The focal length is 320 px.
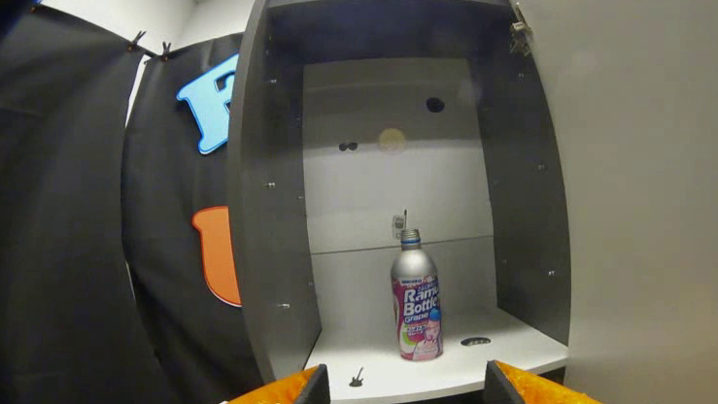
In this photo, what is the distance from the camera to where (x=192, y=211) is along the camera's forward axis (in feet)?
2.43

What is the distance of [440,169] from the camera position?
1.819ft

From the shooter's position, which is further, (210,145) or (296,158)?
(210,145)

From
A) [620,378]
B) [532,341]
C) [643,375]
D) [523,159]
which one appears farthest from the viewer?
[523,159]

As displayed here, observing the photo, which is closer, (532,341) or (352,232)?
(532,341)

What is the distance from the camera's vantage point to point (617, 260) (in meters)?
0.21

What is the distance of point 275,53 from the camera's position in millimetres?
381

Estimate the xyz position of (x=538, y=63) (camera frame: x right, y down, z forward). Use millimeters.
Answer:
(217, -211, 313)

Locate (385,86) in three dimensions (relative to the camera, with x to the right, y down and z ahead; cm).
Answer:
(4.3, -26.0, 57.8)

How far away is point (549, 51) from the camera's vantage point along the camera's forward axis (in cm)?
28.4

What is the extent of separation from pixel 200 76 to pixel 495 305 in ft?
3.56

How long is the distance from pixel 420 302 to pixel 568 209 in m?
0.22

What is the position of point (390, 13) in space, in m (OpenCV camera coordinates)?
(0.031, -0.339, 0.403)

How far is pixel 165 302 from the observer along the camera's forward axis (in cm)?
68.4

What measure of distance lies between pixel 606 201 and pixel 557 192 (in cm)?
9.1

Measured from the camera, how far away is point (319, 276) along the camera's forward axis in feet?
1.70

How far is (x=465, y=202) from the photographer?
1.789ft

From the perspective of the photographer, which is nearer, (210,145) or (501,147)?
(501,147)

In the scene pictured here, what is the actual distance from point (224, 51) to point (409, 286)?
990mm

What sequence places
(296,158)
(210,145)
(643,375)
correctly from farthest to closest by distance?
(210,145), (296,158), (643,375)

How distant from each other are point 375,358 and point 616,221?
0.35 metres

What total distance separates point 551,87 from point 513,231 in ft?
0.87

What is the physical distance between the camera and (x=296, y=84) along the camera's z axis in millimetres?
520
